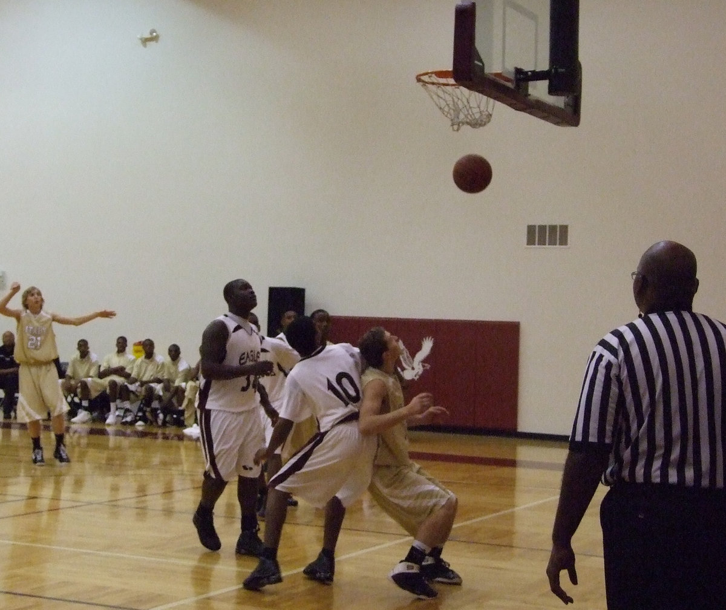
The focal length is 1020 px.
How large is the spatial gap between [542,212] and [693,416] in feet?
40.4

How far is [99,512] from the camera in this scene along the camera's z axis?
8.19m

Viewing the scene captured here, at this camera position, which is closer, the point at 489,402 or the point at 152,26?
the point at 489,402

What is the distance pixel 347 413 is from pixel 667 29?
10.4m

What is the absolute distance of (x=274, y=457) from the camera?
7602 millimetres

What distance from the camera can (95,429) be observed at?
15031 mm

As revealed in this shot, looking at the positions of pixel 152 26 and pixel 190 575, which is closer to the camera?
pixel 190 575

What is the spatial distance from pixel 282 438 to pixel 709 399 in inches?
138

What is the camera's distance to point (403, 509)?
598 centimetres

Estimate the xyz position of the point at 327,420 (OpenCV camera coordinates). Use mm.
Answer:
(-210, 676, 5973)

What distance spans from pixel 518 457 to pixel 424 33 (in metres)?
6.86

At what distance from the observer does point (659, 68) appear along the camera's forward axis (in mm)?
14352

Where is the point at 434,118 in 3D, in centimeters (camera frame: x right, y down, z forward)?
(110, -287, 1577)

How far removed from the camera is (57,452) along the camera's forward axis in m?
11.1

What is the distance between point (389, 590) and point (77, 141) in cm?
1476

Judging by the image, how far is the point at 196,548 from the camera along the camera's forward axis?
271 inches

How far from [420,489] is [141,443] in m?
8.28

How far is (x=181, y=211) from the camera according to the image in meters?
17.7

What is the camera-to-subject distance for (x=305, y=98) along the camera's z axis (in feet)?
54.8

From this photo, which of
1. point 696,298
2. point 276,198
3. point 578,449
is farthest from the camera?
point 276,198

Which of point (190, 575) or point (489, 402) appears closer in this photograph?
point (190, 575)

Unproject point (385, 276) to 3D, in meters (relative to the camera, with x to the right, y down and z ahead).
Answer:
(0.36, -0.44, 16.06)

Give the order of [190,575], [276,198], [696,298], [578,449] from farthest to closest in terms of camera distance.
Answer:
[276,198]
[696,298]
[190,575]
[578,449]
